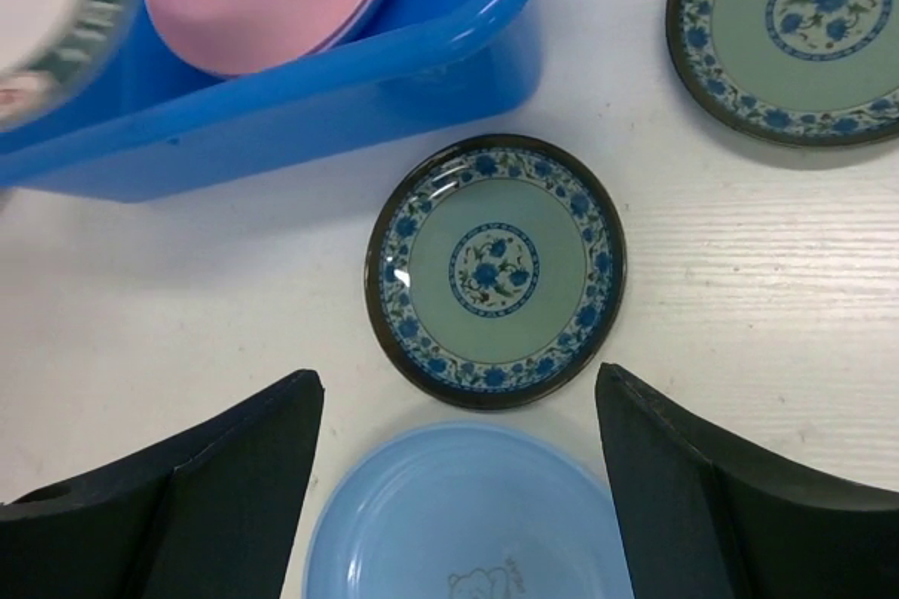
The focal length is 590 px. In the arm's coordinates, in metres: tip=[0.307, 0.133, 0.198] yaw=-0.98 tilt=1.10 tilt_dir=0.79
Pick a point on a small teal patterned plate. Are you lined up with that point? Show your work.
Small teal patterned plate: at (804, 42)
Where the gripper would land if lowered vertically: (590, 396)
Offset right in the image ≈ 0.114 m
Offset up in the image ≈ 0.169 m
Image right, in the arm's axes = (cos(yaw), sin(yaw)) = (cos(-0.98), sin(-0.98)) = (0.557, -0.830)
Image up, in the arm's axes = (-sin(yaw), cos(yaw)) = (0.830, 0.557)
Move = offset right * image right + offset up * image up = 0.114 * (0.557, -0.830) + 0.169 * (0.830, 0.557) = (0.204, 0.000) m
Goal = tip + move = (0.307, 0.133) + (0.204, 0.000) = (0.511, 0.133) m
Length of the move = sqrt(0.204^2 + 0.000^2) = 0.204 m
Lined up (within 0.02 m)? 0.204 >= 0.02, so no
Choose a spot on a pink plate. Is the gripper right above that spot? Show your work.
Pink plate: at (239, 8)
Where the gripper would land if lowered vertically: (590, 396)
Offset right in the image ≈ -0.223 m
Offset up in the image ≈ 0.266 m
Image right, in the arm's axes = (cos(yaw), sin(yaw)) = (cos(-0.98), sin(-0.98)) = (0.557, -0.830)
Image up, in the arm's axes = (-sin(yaw), cos(yaw)) = (0.830, 0.557)
Move = offset right * image right + offset up * image up = -0.223 * (0.557, -0.830) + 0.266 * (0.830, 0.557) = (0.097, 0.333) m
Goal = tip + move = (0.307, 0.133) + (0.097, 0.333) = (0.404, 0.466) m
Length of the move = sqrt(0.097^2 + 0.333^2) = 0.347 m
Lined up (within 0.02 m)? 0.347 >= 0.02, so no
